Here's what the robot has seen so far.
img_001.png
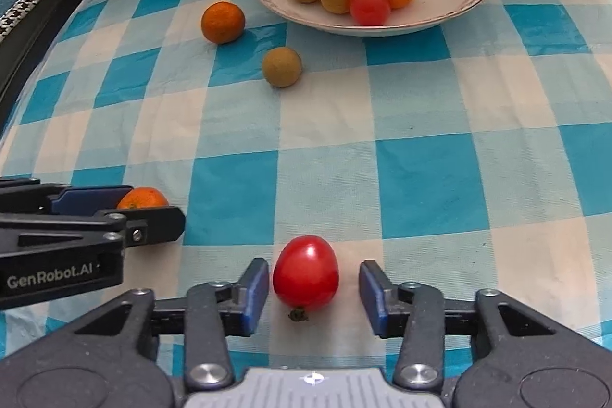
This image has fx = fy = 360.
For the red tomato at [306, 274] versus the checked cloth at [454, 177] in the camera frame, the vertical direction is down.
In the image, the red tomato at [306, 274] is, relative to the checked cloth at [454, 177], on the left.
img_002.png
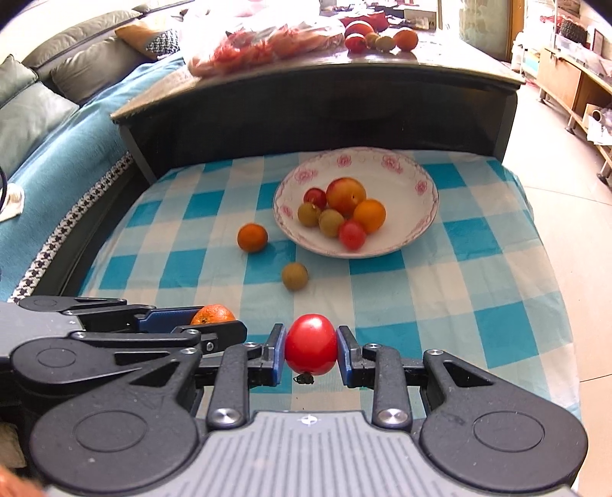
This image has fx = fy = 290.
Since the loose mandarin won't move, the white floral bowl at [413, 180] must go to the left in the image to meet it.
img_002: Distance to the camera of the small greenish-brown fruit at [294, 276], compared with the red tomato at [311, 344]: farther.
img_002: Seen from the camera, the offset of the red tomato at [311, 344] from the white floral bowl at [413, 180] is 12.4 cm to the left, 13.8 cm down and 18.4 cm back.
